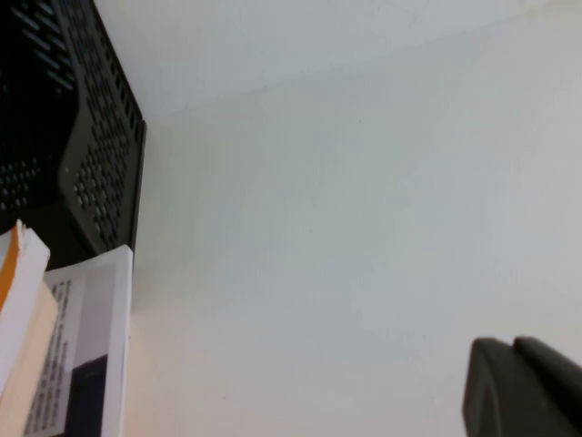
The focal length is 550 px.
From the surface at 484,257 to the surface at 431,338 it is 2.8 inches.
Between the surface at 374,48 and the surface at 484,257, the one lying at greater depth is the surface at 374,48.
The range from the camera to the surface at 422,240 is 14.5 inches.
